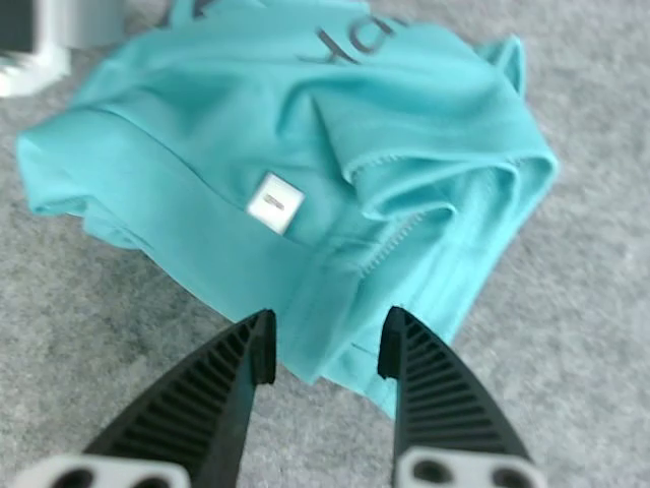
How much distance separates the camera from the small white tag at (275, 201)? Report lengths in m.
0.155 m

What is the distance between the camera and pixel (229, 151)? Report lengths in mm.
149 mm

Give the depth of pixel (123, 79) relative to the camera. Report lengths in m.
0.159 m

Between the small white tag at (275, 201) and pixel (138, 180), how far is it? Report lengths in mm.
44 mm

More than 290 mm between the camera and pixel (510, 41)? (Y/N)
N

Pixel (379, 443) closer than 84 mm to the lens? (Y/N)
N

